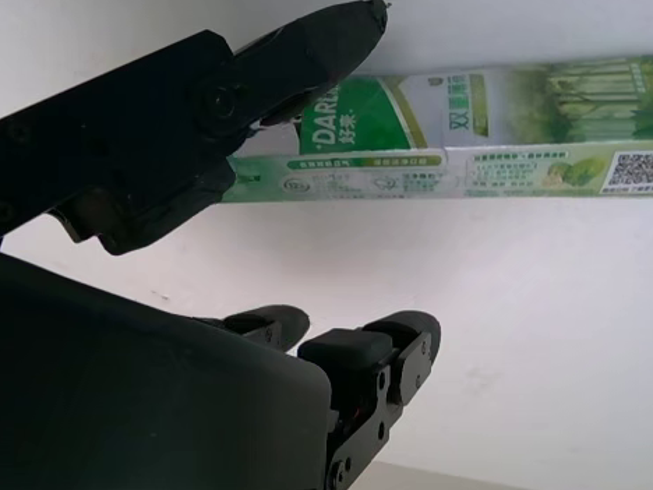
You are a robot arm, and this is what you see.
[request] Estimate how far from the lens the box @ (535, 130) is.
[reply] 5.9 inches
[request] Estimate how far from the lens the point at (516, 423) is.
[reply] 15.9 inches
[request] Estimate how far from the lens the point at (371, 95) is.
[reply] 6.7 inches
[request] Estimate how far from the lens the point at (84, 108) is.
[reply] 2.9 inches
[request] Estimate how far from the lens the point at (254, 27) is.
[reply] 6.7 inches
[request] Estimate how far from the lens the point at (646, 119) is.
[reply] 5.7 inches
